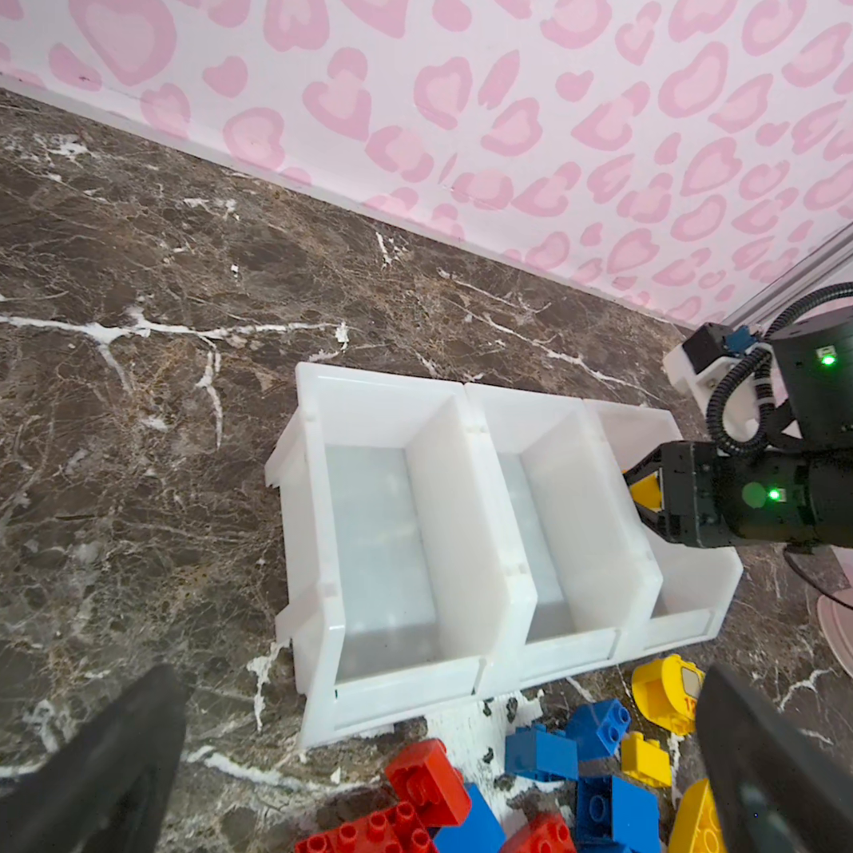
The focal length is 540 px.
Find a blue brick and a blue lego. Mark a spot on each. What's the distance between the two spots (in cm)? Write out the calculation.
Blue brick: at (601, 720), depth ≈ 34.7 cm
Blue lego: at (616, 807), depth ≈ 32.4 cm
Difference in the image plane ≈ 3.6 cm
Depth difference = 34.7 - 32.4 = 2.3 cm
Total distance = √(difference in the image plane² + depth difference²) = √(3.6² + 2.3²) = 4.3 cm
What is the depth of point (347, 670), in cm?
31.3
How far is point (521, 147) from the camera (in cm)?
57.4
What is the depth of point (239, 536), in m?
0.325
